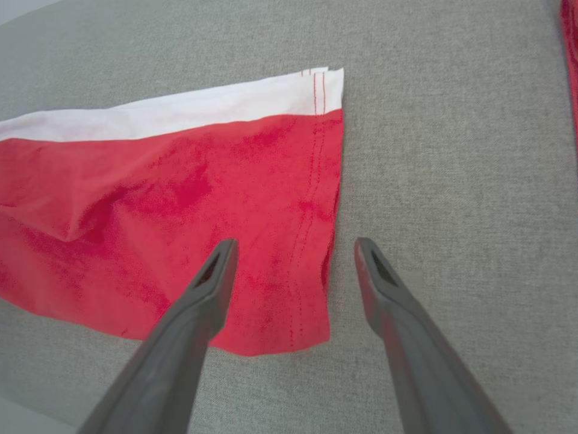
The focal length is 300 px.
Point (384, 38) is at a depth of nineteen centimetres.
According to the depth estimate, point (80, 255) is nineteen centimetres from the camera.
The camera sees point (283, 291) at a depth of fifteen centimetres.
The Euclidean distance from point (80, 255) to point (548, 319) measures twenty-six centimetres.
